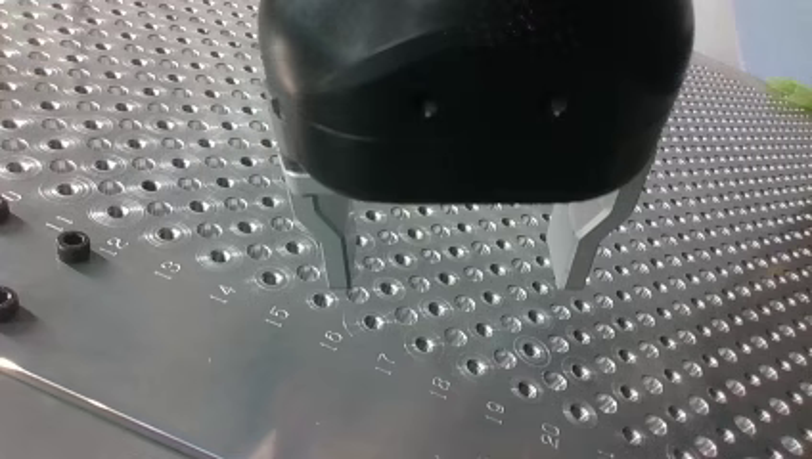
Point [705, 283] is 0cm above the work surface.
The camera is 15cm above the work surface.
